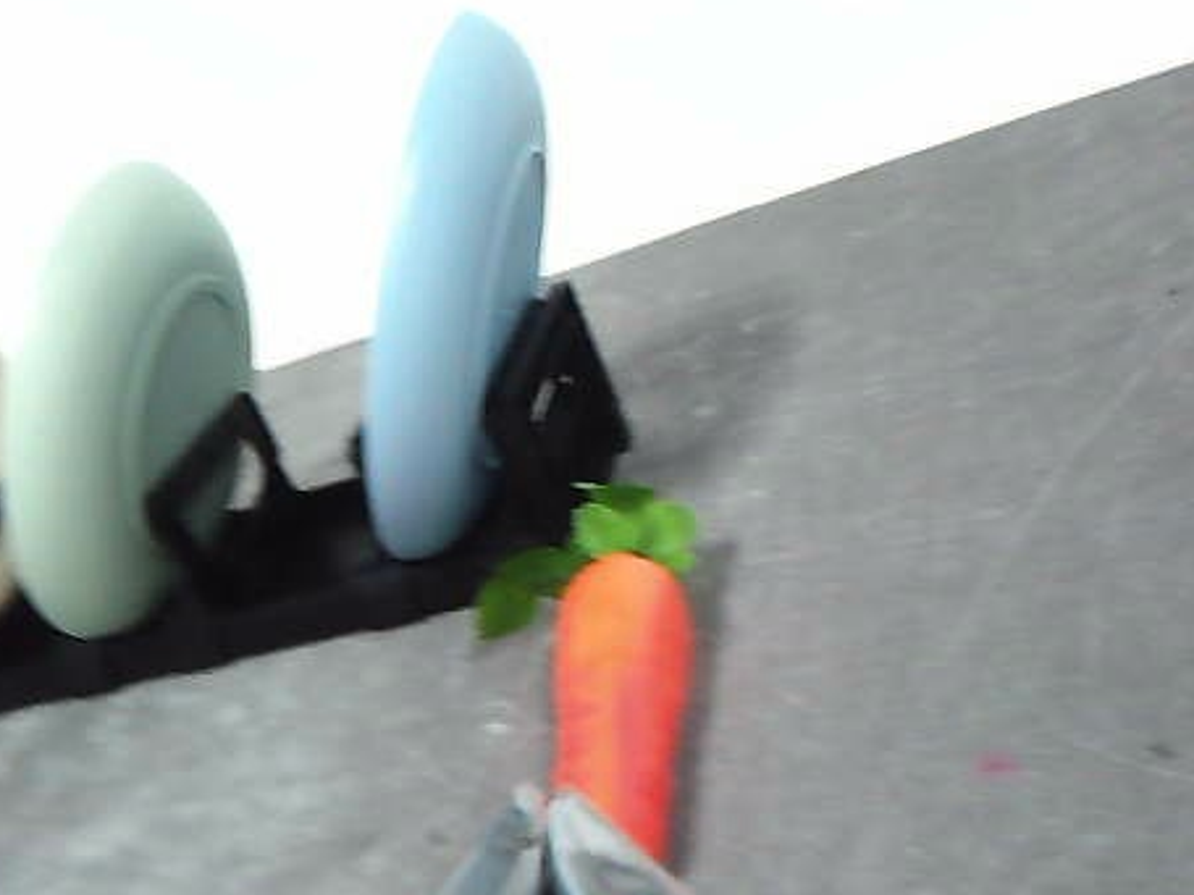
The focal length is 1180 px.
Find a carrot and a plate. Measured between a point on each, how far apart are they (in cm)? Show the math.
Carrot: pixel (623, 615), depth: about 34.9 cm
Plate: pixel (460, 274), depth: about 37.0 cm
Difference in the image plane: about 11.8 cm
Depth difference = 37.0 - 34.9 = 2.1 cm
Distance = sqrt(difference in the image plane^2 + depth difference^2) = sqrt(11.8^2 + 2.1^2) = 12.0 cm
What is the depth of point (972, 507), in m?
0.39
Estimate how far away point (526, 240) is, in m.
0.44
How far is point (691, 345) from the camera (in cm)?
59.1
